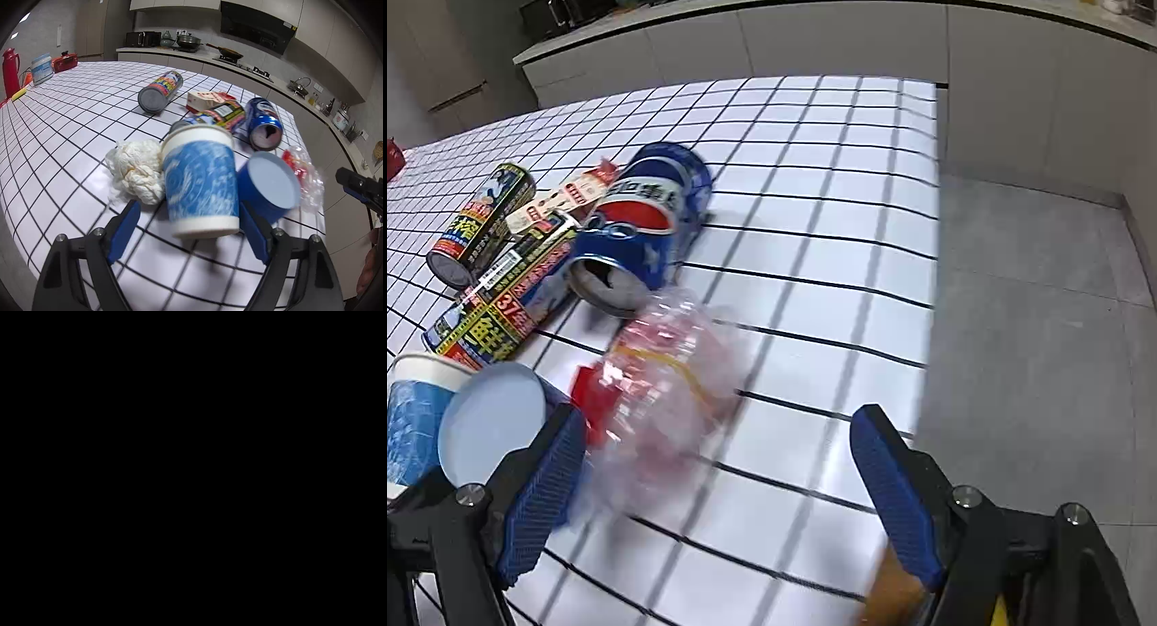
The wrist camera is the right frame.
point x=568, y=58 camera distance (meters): 1.60
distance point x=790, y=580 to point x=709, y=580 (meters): 0.03
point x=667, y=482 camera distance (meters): 0.18
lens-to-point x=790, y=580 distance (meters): 0.15
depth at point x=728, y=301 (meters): 0.25
